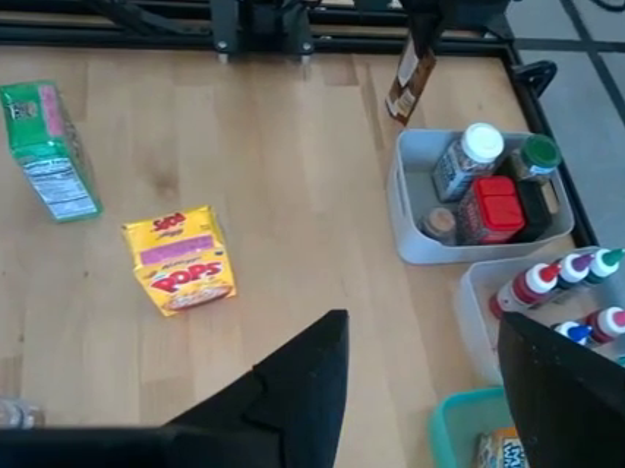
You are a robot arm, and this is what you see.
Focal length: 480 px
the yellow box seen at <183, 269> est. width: 0.070 meters
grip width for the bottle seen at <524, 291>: 0.038 meters
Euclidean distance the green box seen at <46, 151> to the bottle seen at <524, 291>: 0.451 meters
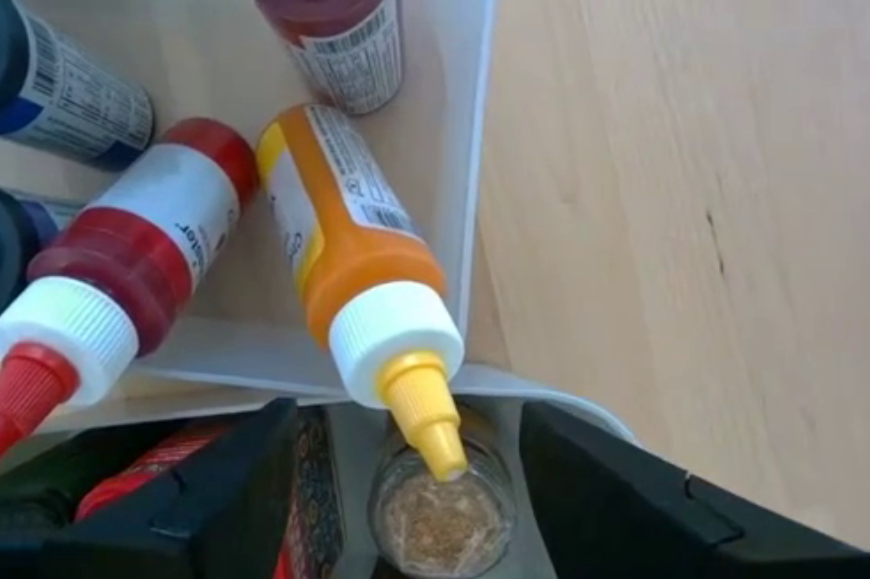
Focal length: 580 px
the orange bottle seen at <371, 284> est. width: 0.031 meters
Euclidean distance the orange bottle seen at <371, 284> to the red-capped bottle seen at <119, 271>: 0.057 meters
